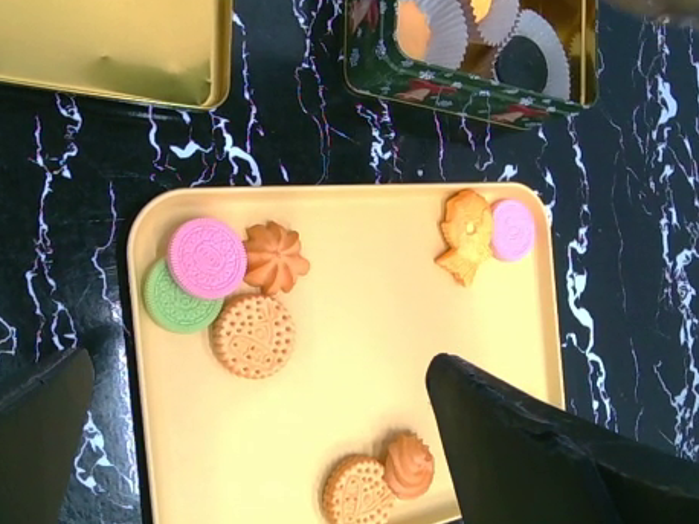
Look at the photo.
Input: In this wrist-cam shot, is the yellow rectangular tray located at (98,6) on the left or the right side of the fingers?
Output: Left
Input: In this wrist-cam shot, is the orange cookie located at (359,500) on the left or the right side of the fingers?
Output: Right
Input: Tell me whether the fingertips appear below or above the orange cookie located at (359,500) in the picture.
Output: Above
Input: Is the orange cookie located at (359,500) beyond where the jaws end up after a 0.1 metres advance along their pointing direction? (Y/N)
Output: N
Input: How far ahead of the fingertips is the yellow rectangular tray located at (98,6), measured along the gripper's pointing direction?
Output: 23.4 centimetres
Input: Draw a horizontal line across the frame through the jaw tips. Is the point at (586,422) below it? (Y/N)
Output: Y
